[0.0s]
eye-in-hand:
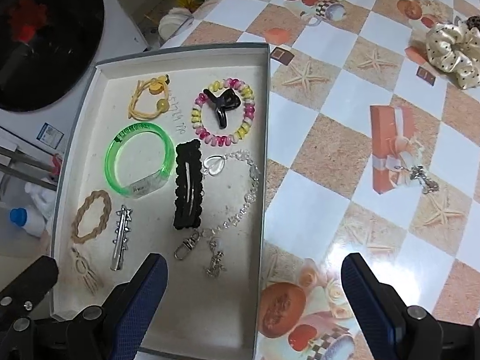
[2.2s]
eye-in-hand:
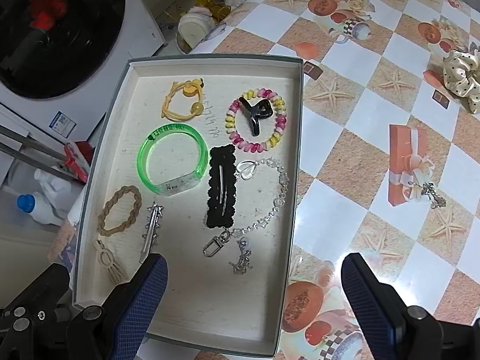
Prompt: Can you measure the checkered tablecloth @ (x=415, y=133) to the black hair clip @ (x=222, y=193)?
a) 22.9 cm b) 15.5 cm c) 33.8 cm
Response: a)

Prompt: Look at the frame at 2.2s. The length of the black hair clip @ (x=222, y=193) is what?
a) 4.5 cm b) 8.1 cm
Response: b)

